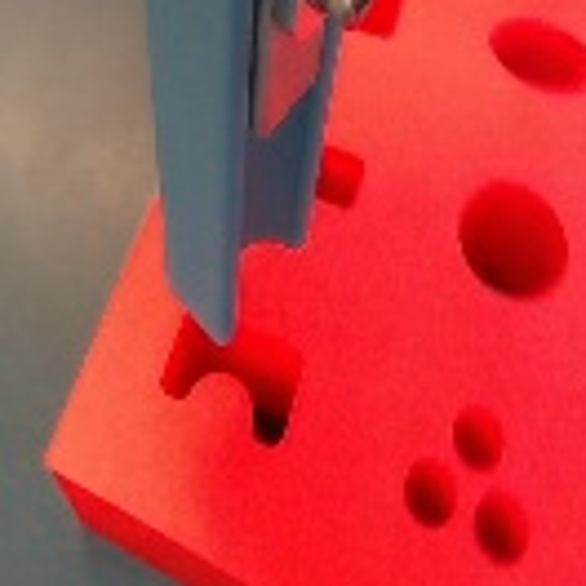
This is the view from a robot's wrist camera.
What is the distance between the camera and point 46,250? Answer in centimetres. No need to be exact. approx. 30cm
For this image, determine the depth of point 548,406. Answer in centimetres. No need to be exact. approx. 23cm
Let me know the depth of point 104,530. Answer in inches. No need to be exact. approx. 10in
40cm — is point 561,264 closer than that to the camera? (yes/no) yes
